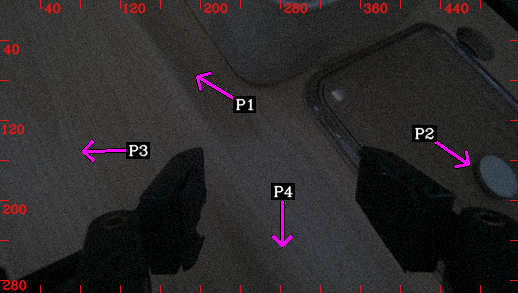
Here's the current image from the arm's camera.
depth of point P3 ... 153 millimeters.
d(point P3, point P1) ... 88 millimeters.
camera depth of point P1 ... 191 millimeters.
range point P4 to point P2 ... 177 millimeters.
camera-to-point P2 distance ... 218 millimeters.
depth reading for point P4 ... 158 millimeters.
